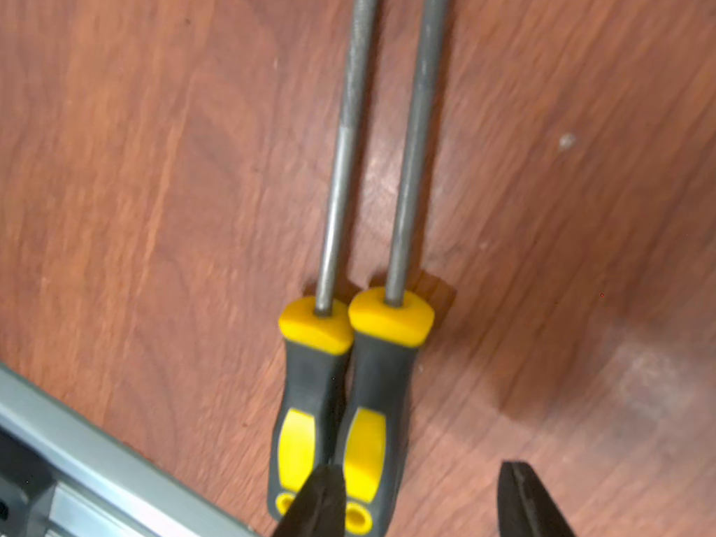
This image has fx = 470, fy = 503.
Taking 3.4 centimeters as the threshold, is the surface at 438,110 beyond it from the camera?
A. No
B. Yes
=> B
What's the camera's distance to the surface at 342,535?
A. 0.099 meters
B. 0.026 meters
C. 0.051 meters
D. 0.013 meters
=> A
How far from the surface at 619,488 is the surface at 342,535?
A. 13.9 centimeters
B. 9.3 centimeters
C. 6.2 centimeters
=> C
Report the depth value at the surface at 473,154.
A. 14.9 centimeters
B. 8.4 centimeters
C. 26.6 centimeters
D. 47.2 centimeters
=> B
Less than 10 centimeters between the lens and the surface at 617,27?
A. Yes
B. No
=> A
